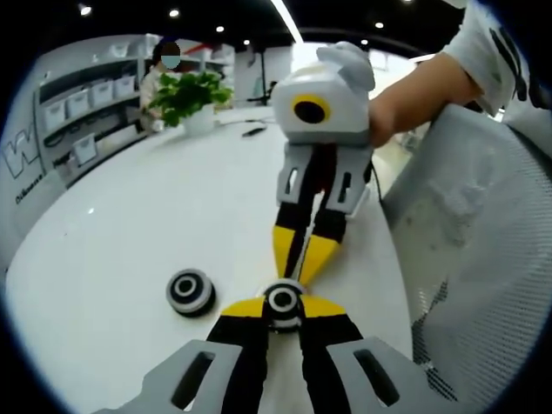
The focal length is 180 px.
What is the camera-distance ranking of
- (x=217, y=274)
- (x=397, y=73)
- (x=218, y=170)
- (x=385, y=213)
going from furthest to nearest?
(x=397, y=73)
(x=218, y=170)
(x=385, y=213)
(x=217, y=274)

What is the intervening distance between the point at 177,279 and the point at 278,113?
158mm

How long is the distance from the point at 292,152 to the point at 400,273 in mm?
161

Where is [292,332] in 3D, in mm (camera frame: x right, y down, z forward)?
(11, 92, 114)

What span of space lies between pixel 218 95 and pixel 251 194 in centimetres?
58.1

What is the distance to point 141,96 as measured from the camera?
4.853ft

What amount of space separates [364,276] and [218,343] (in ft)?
0.461

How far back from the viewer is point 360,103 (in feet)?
0.360

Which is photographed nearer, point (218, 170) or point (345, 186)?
point (345, 186)

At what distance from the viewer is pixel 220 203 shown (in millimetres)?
256

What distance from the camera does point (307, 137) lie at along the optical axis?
0.494 feet

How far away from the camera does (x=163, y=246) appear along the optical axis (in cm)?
18.8

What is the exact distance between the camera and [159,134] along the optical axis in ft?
3.114

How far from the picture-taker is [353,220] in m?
0.217

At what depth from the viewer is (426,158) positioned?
18.1cm

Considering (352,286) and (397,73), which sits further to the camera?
(397,73)

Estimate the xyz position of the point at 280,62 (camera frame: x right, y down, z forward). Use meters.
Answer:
(0.097, -3.742, 3.715)
